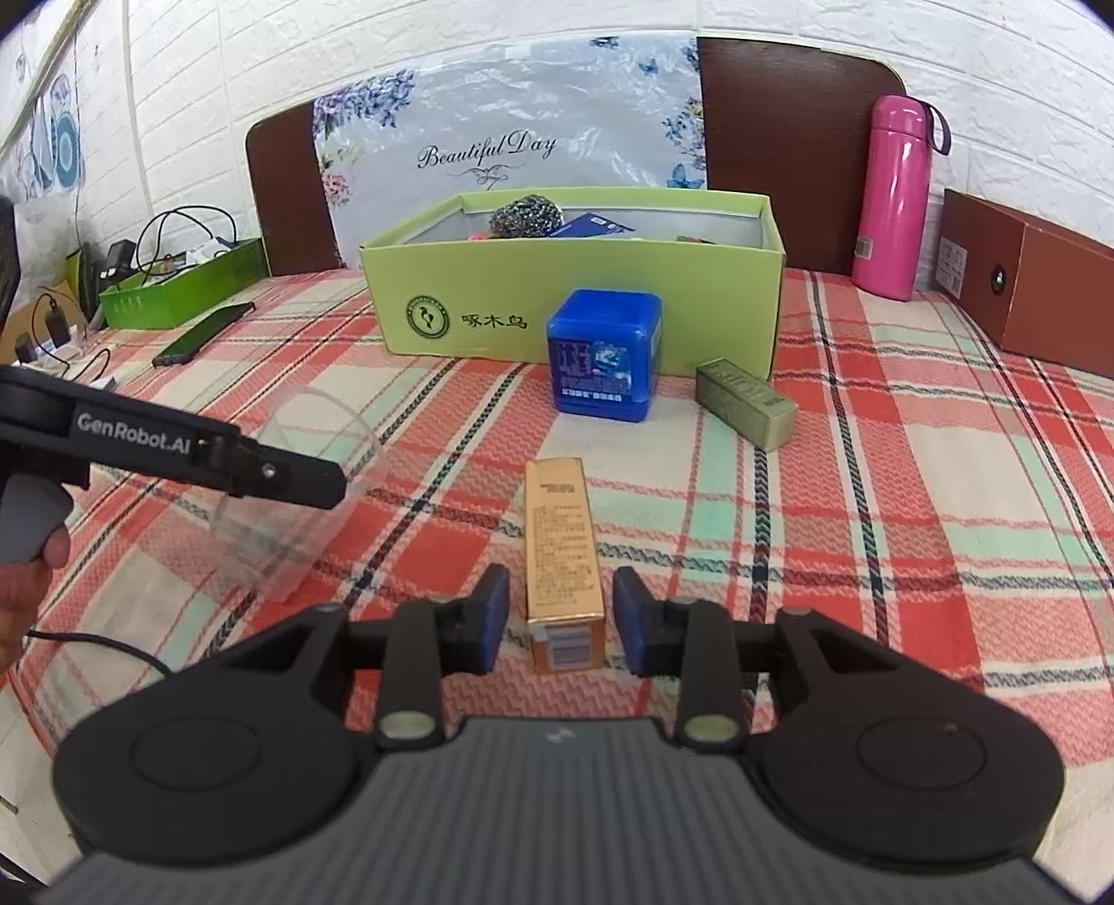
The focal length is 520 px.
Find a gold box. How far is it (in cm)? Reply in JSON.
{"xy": [562, 544], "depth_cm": 15.5}
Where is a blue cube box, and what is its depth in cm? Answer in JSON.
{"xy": [606, 356], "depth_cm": 26.2}
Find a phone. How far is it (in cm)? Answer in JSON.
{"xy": [202, 335], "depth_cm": 48.6}
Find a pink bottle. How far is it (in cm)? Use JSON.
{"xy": [899, 195], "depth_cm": 34.5}
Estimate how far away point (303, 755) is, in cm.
4.6
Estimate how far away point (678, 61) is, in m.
0.393
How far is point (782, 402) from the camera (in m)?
0.247
